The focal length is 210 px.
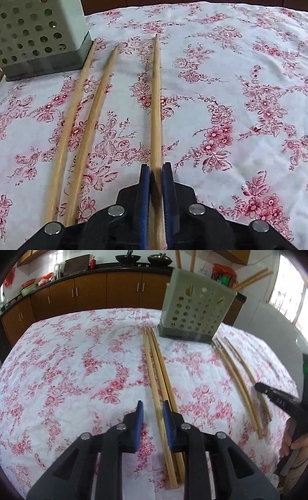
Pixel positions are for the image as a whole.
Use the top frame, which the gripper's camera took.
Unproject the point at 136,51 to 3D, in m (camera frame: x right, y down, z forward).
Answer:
(-0.021, -0.084, 0.226)

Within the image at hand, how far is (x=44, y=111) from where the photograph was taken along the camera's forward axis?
0.179 metres

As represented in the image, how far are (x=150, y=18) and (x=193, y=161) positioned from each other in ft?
0.770

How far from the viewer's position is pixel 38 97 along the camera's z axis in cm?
19.4

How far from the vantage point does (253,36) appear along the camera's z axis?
0.233 m

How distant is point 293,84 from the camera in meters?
0.173

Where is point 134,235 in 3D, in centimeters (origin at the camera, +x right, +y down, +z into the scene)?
(-0.7, 4.1, 6.8)

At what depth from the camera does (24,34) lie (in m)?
0.175

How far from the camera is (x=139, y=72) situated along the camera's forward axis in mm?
201

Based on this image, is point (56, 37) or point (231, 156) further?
point (56, 37)

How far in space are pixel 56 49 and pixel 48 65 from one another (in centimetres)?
2.6

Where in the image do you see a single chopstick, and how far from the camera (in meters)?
[155,115], 0.160 meters

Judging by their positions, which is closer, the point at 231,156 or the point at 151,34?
the point at 231,156

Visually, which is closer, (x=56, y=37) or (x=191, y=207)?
(x=191, y=207)

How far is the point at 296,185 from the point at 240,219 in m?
0.048

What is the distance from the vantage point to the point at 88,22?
29.3cm

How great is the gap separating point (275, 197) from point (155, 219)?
0.078 meters

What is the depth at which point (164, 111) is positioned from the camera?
0.544 feet
